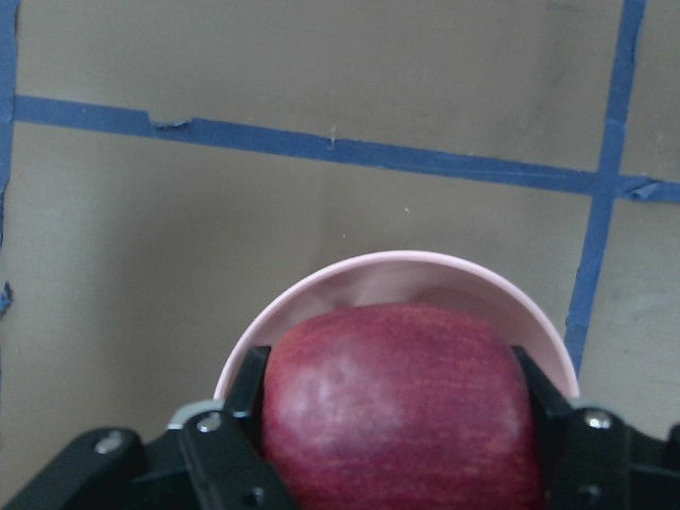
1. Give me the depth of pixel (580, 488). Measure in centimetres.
roughly 8.0 cm
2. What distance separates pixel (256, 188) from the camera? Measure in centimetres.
roughly 20.0 cm
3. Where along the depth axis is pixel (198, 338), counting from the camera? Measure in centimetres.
roughly 20.6 cm
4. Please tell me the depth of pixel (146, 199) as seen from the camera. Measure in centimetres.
roughly 19.6 cm
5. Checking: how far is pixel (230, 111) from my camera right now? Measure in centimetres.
roughly 19.5 cm
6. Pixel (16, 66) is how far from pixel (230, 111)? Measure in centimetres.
roughly 8.0 cm
